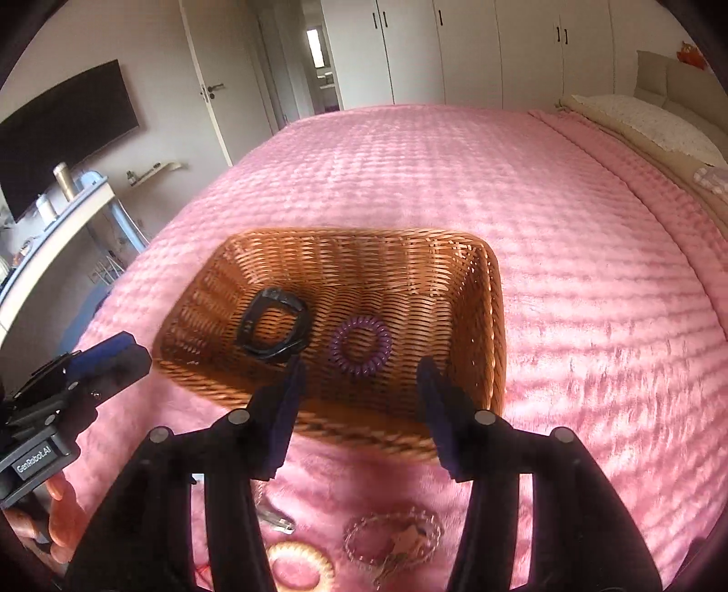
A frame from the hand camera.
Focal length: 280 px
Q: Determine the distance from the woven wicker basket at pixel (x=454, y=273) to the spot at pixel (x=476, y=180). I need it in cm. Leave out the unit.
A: 27.9
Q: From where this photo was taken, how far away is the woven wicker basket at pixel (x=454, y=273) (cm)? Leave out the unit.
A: 25.3
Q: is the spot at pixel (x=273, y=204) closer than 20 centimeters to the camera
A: no
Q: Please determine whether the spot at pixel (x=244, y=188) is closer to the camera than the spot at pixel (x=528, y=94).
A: yes
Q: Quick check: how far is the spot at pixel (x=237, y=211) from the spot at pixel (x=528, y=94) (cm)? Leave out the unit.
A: 199.3
